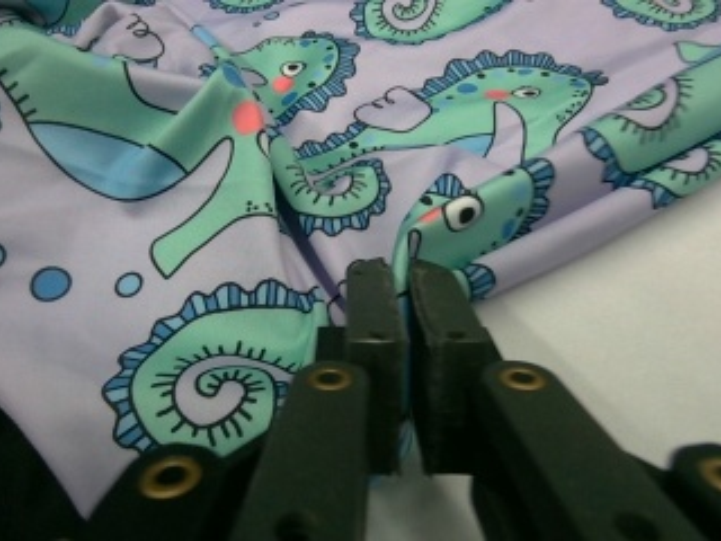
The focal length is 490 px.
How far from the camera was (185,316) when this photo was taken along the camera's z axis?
4.19 inches

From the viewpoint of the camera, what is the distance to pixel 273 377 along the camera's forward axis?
0.320ft

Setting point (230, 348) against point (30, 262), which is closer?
point (230, 348)

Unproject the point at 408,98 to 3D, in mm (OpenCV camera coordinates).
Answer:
(16, -58, 164)

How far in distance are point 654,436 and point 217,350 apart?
94mm

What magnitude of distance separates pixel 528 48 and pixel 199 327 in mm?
144

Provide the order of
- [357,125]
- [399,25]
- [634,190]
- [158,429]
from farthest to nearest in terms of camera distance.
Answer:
[399,25] → [357,125] → [634,190] → [158,429]

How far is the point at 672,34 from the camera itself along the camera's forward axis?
164 millimetres

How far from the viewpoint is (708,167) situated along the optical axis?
0.123 metres

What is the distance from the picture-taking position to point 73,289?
0.382ft

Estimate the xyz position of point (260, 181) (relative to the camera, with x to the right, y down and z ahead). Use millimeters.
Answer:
(-26, -23, 125)

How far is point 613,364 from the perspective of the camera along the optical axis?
4.47 inches

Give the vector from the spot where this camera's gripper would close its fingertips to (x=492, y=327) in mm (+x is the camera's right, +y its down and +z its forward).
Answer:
(23, 7, 1)

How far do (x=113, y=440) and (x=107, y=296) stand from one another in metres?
0.035

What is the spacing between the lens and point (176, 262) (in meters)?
0.116

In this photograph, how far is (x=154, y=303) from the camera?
0.360ft

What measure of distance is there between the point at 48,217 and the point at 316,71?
100 mm

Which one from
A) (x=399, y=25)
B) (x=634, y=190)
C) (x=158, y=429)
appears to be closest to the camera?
(x=158, y=429)

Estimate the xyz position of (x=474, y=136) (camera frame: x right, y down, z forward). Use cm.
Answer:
(3.3, -3.9, 14.3)

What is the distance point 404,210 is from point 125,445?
0.080 metres

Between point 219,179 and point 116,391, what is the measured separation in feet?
0.193

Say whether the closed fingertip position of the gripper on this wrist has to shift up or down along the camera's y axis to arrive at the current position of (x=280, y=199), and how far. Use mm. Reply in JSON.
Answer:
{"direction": "up", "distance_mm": 26}

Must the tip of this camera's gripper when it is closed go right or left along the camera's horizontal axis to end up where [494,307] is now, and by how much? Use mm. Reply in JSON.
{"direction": "right", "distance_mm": 22}

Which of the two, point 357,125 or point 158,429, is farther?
point 357,125

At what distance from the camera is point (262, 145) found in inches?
5.16

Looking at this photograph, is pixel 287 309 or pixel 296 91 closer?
pixel 287 309

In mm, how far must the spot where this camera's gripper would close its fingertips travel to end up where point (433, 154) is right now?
45
